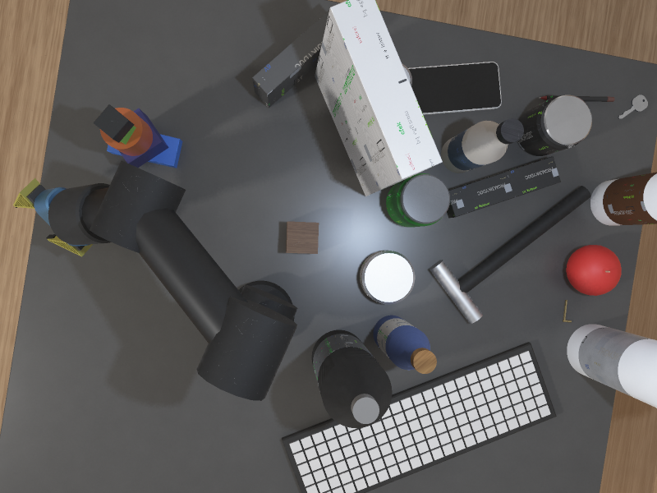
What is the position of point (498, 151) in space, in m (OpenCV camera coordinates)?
(0.231, -0.129, 0.839)

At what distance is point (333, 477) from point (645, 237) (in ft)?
2.80

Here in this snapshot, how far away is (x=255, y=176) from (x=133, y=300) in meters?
0.28

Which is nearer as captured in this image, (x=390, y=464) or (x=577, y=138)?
(x=577, y=138)

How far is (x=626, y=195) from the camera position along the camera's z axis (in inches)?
36.27

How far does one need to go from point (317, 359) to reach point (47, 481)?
475mm

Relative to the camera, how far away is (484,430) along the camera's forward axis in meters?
1.00

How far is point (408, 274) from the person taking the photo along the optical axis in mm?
968

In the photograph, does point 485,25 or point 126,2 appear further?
point 485,25

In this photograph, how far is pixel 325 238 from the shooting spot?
992 millimetres

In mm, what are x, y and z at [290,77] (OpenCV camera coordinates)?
(-56, -249, 908)

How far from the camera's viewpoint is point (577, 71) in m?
1.02

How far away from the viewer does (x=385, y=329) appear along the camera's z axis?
36.24 inches

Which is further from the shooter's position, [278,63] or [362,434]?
[362,434]

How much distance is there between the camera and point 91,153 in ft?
3.15

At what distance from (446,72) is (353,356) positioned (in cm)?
50.0

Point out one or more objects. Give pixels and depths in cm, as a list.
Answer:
- bottle (350,380): 73.1 cm
- box (503,186): 97.5 cm
- hammer (503,255): 99.0 cm
- keyboard (424,426): 99.2 cm

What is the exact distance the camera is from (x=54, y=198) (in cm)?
77.5
